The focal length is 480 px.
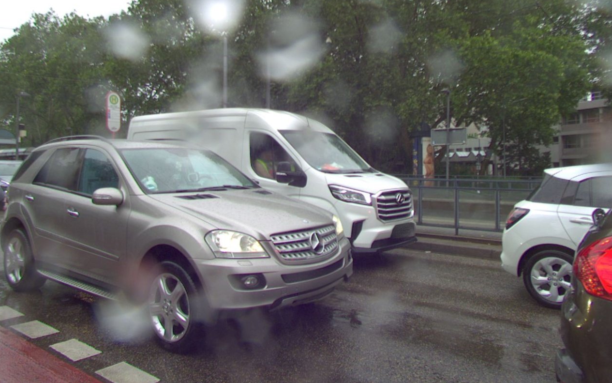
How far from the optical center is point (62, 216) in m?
4.76

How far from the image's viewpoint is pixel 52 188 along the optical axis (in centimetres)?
510

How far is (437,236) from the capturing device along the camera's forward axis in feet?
29.6

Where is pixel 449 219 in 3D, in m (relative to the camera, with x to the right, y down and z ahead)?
(3.18, 0.58, 11.11)

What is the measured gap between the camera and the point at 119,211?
4.21 meters

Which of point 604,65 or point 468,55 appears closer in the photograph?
point 468,55

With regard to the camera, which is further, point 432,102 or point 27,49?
point 27,49

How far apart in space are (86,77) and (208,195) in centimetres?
5085

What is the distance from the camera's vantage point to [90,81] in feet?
160

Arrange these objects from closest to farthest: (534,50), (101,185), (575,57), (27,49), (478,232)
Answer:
(101,185)
(478,232)
(534,50)
(575,57)
(27,49)

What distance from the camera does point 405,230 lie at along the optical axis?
7033mm

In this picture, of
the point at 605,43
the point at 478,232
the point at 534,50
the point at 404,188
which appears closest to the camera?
the point at 404,188

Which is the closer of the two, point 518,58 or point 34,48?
point 518,58

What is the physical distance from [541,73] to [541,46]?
263 centimetres

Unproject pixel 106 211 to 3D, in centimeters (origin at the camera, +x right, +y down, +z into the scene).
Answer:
(-181, 17, 429)

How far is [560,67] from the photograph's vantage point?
28.8m

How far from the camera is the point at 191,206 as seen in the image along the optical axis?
3.97 metres

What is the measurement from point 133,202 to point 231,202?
2.91ft

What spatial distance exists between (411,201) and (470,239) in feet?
6.17

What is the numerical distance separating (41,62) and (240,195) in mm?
66515

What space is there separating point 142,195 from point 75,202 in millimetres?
1065

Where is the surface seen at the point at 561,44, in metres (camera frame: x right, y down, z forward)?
(15.97, -9.01, 30.81)

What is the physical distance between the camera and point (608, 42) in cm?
4422
